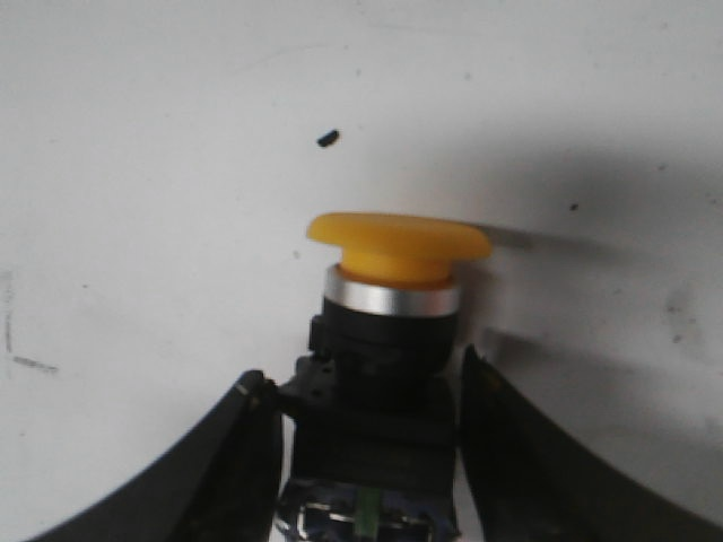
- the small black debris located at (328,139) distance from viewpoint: 14.1 cm
